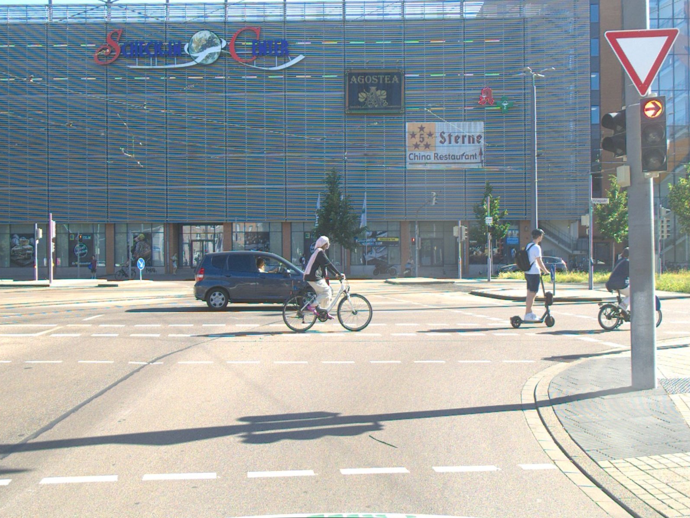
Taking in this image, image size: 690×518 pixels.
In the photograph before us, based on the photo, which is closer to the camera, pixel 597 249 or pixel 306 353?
pixel 306 353

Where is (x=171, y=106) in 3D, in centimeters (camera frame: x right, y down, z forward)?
(-1570, -1309, 6239)

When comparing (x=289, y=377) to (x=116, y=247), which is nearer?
(x=289, y=377)

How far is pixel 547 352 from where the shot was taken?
1138 cm

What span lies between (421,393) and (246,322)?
784 centimetres

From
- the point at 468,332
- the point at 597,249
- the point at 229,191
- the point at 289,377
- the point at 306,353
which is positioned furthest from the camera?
the point at 597,249

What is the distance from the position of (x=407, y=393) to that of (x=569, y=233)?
62.0 meters

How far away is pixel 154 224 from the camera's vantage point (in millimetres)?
63084

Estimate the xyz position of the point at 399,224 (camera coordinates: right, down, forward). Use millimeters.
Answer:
(4966, -3012, 63202)

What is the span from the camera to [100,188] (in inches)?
2453

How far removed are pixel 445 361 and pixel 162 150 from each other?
56177mm

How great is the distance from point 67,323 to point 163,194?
49316mm

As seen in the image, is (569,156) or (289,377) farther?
(569,156)

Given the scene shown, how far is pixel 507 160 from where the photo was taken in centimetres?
6306

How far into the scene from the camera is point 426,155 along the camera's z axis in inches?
2460

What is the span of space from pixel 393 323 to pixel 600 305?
4308 mm

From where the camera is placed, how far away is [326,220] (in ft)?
178

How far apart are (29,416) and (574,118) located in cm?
6289

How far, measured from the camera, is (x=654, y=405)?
23.4ft

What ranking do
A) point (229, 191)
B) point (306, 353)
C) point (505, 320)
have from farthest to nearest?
point (229, 191), point (505, 320), point (306, 353)

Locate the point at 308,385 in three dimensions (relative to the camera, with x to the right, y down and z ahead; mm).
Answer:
(-442, 1443, 8341)

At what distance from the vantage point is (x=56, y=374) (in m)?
8.71

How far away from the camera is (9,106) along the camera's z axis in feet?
204
